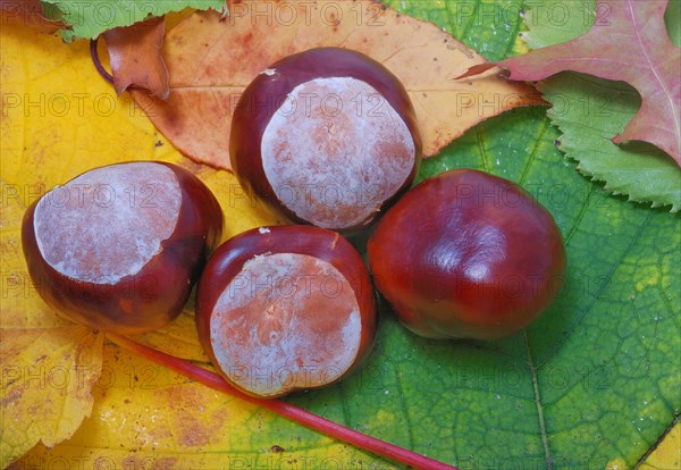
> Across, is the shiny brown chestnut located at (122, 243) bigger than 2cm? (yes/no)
yes
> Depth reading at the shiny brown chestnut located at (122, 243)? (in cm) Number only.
19.1
